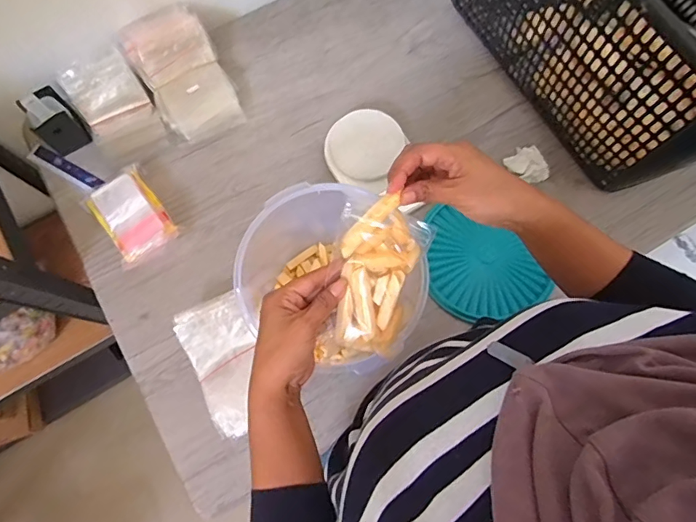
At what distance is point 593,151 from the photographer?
2.237 feet

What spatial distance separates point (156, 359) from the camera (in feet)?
2.189

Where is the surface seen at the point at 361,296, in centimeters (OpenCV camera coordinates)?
(1.3, 3.4, 44.6)

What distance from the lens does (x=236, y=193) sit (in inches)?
29.05

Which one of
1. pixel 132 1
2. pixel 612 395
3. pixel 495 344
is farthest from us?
pixel 132 1

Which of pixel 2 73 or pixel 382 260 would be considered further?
pixel 2 73

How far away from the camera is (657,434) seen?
0.725 feet

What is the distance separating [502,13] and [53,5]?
642 millimetres

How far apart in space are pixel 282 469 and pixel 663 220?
0.705 m

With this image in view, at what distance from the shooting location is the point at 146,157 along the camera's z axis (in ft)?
2.384

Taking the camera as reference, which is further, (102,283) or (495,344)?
(102,283)

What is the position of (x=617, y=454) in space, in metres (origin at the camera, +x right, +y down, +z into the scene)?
(0.126, 0.091, 0.222)

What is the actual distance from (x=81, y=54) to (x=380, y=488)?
78.0cm

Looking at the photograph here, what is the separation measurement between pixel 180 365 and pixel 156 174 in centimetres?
30.0

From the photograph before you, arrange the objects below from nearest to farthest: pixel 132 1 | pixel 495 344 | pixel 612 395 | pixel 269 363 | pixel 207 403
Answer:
pixel 612 395 < pixel 495 344 < pixel 269 363 < pixel 207 403 < pixel 132 1

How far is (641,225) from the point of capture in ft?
2.534

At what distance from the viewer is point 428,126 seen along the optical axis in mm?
764

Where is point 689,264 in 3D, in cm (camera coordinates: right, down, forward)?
(81.9, 1.0, 113.7)

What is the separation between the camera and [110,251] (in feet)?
2.307

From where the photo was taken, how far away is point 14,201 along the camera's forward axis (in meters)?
0.868

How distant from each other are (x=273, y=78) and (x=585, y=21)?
18.16 inches

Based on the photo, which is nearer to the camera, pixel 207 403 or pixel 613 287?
pixel 613 287

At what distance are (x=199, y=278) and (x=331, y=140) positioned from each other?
0.294m
